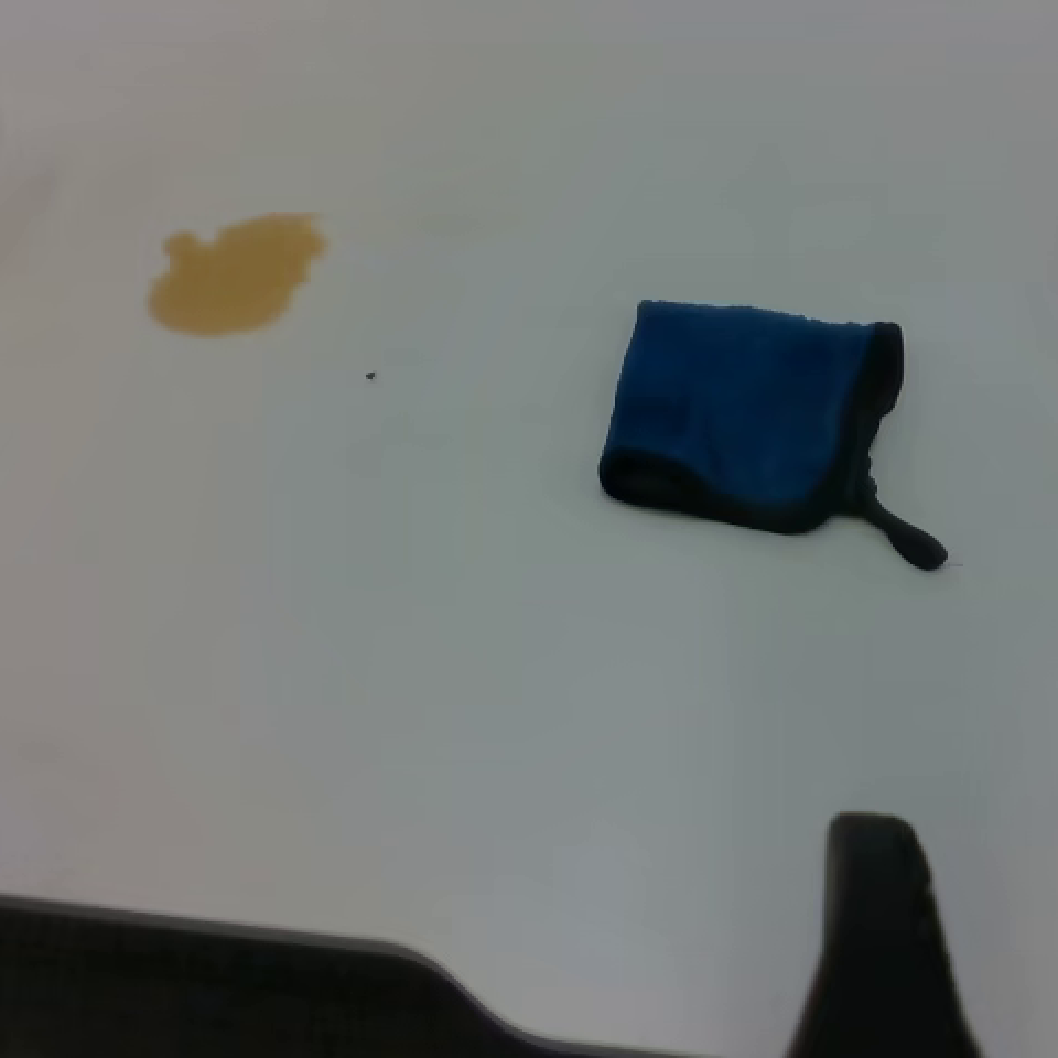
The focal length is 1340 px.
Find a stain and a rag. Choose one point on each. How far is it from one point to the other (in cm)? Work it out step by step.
Stain: pixel (232, 270), depth ≈ 61.7 cm
Rag: pixel (752, 422), depth ≈ 55.7 cm
Gap in the image plane ≈ 24.5 cm
Depth gap = 61.7 − 55.7 = 6.0 cm
Straight-line distance = √(gap in the image plane² + depth gap²) = √(24.5² + 6.0²) = 25.2 cm
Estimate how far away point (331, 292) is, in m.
0.611
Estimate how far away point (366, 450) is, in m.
0.565
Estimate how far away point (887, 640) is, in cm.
51.8
